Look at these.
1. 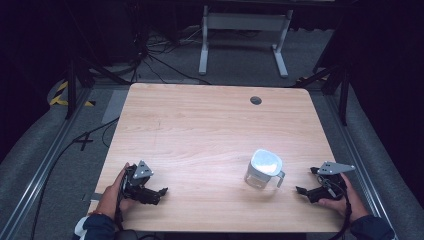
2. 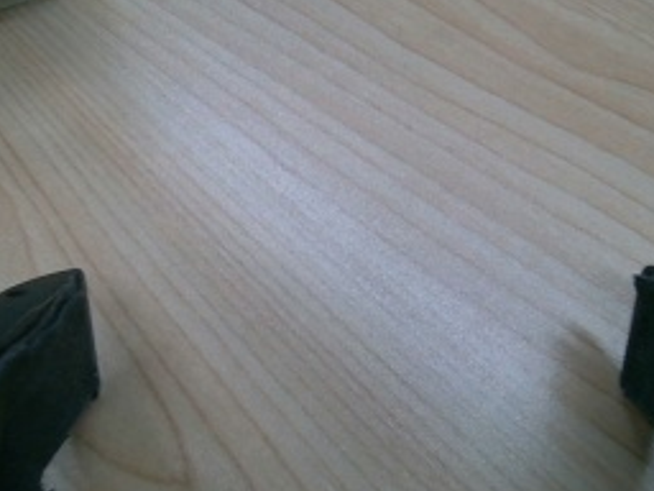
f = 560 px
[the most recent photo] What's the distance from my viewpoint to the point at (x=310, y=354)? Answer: 103 millimeters
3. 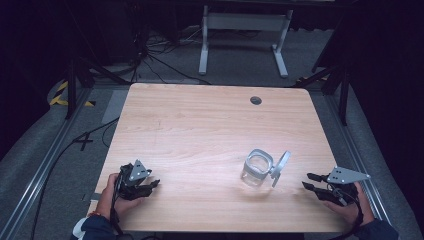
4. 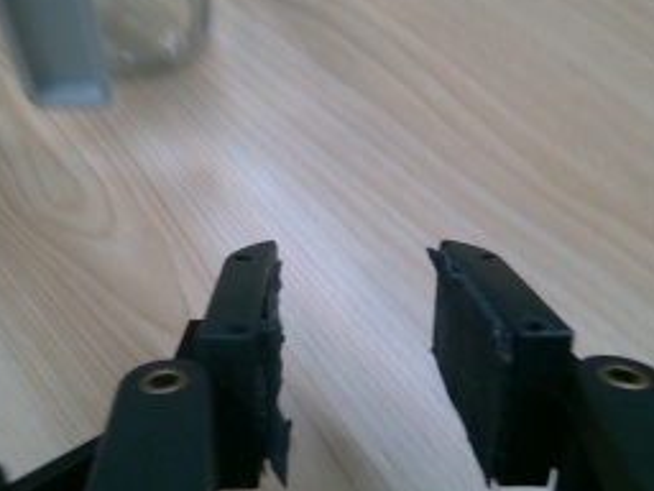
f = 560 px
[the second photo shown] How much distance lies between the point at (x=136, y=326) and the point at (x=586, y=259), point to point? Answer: 90 millimeters
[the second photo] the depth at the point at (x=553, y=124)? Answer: 128 millimeters
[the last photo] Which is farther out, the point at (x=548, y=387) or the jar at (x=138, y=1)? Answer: The jar at (x=138, y=1)
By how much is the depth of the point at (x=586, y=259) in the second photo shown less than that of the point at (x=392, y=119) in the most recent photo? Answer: 83 millimeters
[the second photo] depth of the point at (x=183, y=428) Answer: 97 millimeters
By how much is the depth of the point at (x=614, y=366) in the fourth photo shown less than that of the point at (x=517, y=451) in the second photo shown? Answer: 27 millimeters
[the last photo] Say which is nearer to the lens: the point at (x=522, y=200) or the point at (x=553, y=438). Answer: The point at (x=553, y=438)
